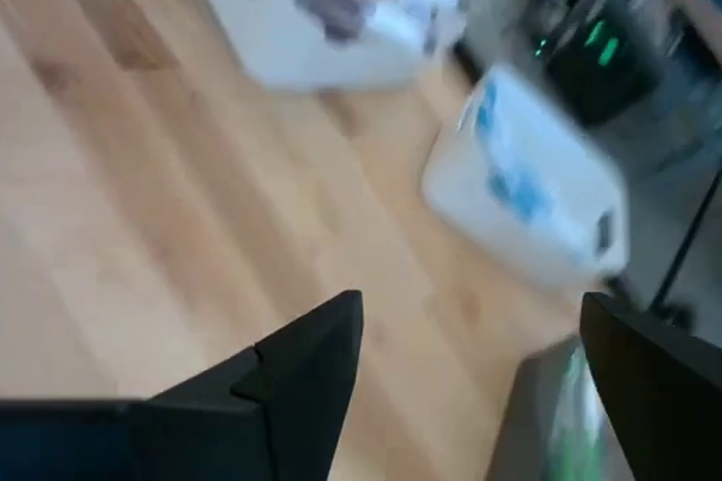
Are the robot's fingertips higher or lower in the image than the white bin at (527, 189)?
lower
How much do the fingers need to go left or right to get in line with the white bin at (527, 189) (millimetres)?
right by 79 mm
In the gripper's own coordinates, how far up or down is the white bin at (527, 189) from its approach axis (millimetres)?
down by 53 mm
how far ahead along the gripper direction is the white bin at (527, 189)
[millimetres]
approximately 308 mm
